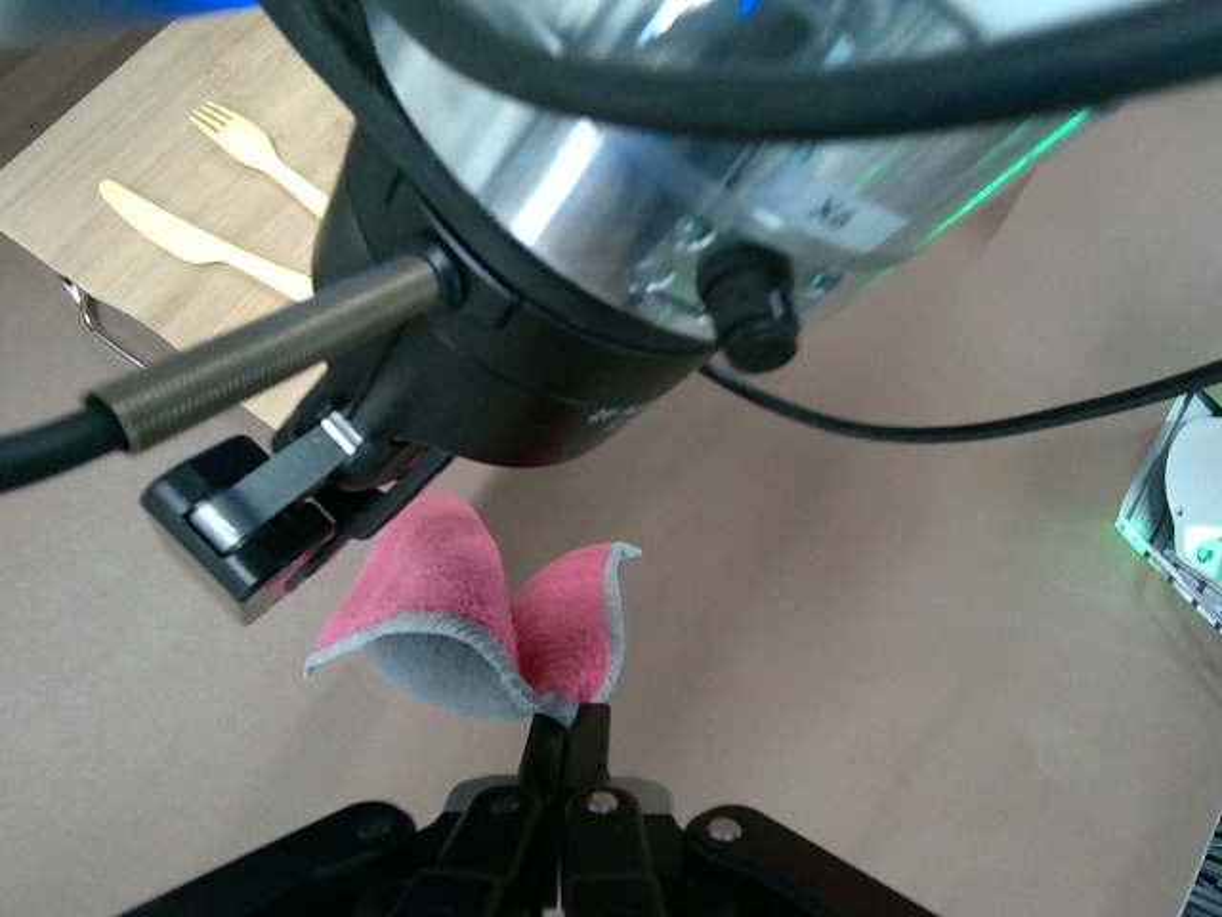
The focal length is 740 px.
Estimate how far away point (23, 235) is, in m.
0.454
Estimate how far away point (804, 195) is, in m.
0.101
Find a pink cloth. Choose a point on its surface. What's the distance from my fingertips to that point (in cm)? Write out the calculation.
Where the fingertips would meet: at (570, 746), depth ≈ 16.4 cm
Pink cloth: at (430, 612), depth ≈ 16.0 cm
Forward = object depth − fingertip depth = 16.0 − 16.4 = -0.4 cm
Right of the fingertips ≈ -3.0 cm
Down from the fingertips ≈ -3.1 cm
Straight-line distance = √(forward² + right² + down²) = √((-0.4)² + (-3.0)² + (-3.1)²) = 4.3 cm
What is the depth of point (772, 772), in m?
0.580
